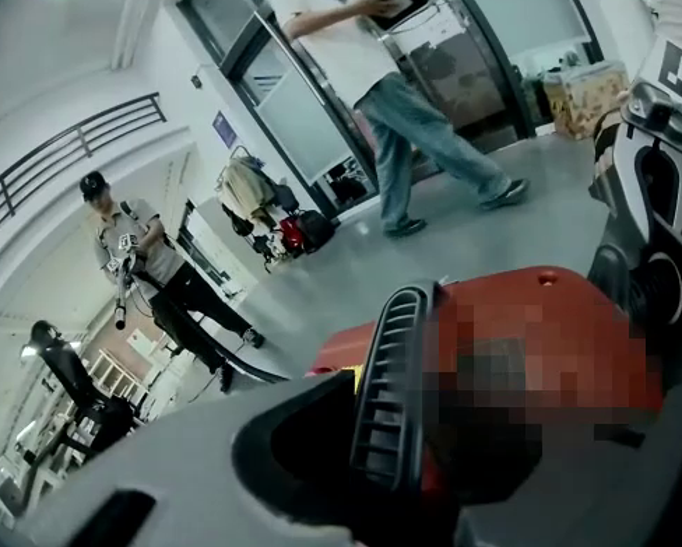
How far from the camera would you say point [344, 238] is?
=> 7.1 ft
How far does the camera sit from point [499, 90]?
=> 3.7 ft
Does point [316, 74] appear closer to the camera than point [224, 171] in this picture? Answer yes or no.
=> yes
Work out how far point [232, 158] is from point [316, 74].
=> 4.5 ft
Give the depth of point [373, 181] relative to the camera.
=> 7.6 ft
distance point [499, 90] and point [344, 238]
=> 6.8 ft
